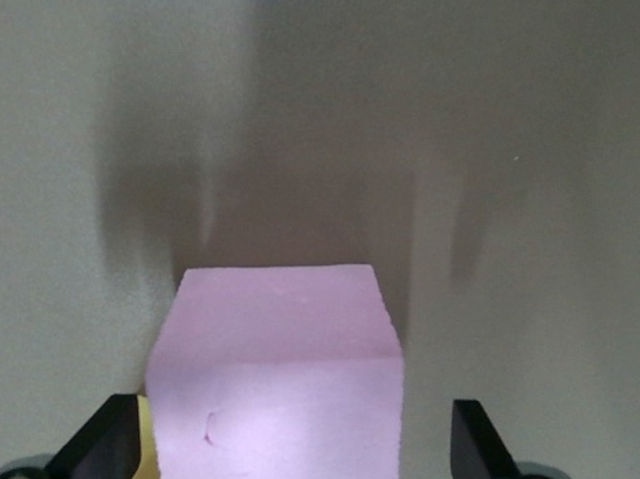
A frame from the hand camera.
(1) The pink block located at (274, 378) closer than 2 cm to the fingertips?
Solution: No.
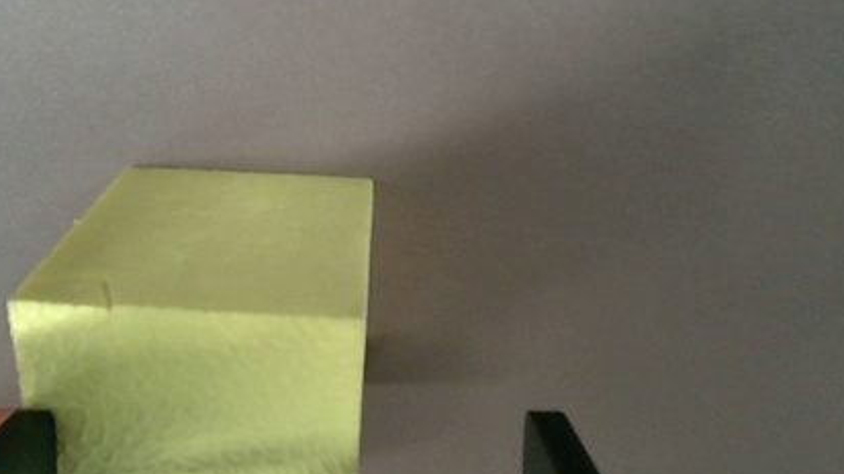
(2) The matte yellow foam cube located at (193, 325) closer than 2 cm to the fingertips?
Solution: No.
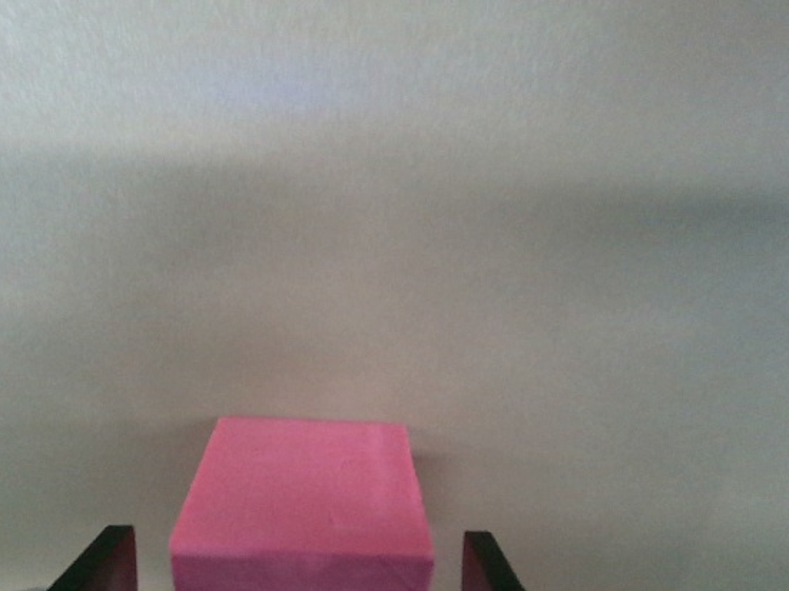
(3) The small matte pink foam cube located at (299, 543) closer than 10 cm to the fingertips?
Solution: Yes.
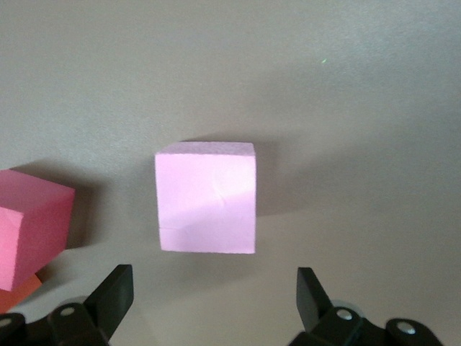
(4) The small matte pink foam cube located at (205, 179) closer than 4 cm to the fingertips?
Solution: No.
